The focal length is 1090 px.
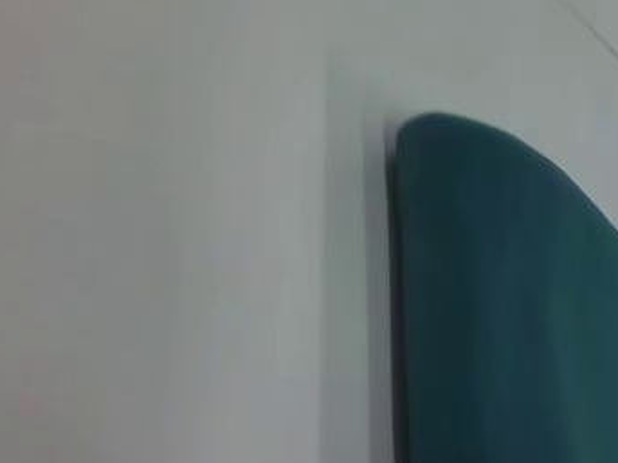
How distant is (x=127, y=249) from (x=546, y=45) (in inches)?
10.30

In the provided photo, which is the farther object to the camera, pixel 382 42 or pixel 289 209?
pixel 382 42

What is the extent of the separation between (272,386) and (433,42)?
0.157 metres

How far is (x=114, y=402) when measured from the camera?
20.4cm

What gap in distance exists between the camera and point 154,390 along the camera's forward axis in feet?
0.696

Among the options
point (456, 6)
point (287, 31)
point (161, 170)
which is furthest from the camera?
point (456, 6)

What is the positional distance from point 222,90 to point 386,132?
0.069 m

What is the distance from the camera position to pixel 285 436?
238 mm

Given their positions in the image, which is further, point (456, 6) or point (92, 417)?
point (456, 6)

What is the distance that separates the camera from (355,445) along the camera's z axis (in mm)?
257

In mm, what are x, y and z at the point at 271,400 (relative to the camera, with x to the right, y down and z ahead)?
(-8, 37, 238)

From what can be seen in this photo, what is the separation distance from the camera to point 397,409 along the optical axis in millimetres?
275

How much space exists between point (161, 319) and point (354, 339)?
0.065 m

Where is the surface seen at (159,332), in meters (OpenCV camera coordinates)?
(-0.030, 0.020, 0.219)

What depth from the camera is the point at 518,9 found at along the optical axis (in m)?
0.420

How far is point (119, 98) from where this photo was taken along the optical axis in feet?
0.759

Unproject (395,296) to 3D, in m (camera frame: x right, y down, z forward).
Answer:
(0.023, 0.017, 0.292)

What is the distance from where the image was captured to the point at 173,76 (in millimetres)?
247

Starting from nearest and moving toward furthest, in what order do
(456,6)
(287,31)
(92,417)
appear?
(92,417) < (287,31) < (456,6)

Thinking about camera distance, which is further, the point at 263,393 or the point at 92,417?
the point at 263,393

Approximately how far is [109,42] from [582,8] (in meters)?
0.298

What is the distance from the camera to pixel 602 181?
0.438 meters

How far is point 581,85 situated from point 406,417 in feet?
0.728
